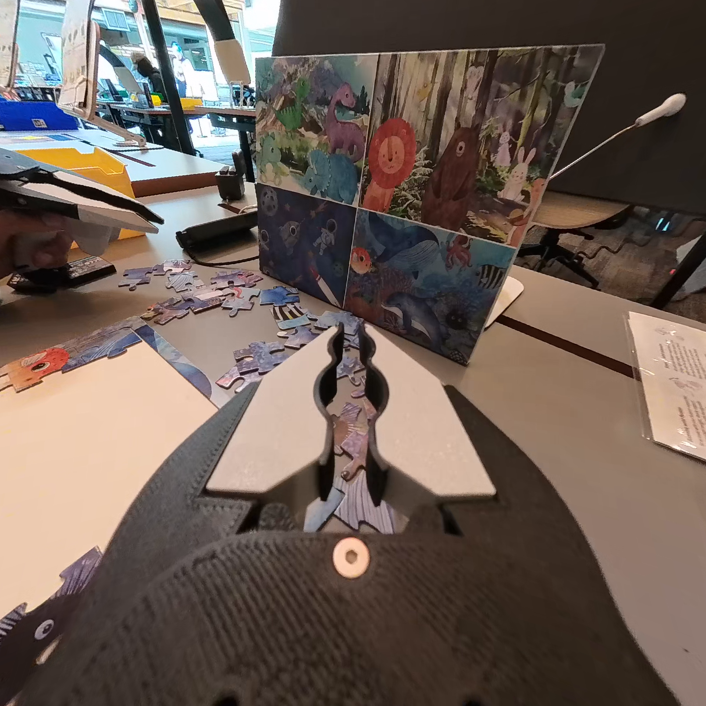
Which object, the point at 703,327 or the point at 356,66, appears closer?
the point at 356,66

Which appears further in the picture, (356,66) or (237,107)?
(237,107)

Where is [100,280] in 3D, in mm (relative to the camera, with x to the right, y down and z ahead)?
(-324, -93, 380)

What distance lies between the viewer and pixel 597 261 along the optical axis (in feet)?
7.366

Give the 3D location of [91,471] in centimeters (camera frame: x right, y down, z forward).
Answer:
(-16.8, 7.7, 19.1)

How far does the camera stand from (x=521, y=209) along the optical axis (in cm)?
21.1

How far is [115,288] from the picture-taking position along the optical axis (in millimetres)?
368

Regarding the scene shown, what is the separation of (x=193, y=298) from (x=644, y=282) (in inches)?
107.85

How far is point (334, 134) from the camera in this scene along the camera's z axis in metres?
0.276

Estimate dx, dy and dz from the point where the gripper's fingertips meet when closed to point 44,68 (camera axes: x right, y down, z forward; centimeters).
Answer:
(-404.8, -371.5, 373.7)

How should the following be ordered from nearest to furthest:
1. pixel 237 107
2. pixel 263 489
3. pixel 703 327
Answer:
pixel 263 489, pixel 703 327, pixel 237 107

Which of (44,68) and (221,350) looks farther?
(44,68)

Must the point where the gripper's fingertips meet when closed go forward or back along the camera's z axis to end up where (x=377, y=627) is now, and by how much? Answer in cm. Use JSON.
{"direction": "back", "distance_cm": 11.0}

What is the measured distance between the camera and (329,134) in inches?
10.96

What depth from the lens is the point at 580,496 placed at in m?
0.192

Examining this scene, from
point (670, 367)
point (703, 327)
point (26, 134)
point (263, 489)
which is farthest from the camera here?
point (26, 134)

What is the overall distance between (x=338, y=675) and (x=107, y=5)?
24.238ft

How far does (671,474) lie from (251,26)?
7.527 metres

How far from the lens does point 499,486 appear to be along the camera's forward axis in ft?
0.213

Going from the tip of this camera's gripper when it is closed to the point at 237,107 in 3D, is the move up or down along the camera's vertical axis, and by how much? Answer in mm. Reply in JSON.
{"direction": "up", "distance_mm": 1928}

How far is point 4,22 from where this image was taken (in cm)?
148.0

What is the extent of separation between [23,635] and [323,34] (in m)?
0.497

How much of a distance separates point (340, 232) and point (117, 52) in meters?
6.486

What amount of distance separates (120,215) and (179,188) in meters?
0.549

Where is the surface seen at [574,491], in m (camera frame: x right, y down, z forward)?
(0.145, 0.091, 0.194)

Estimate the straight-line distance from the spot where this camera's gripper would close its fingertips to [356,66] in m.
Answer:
0.237

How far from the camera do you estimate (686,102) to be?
18.1cm
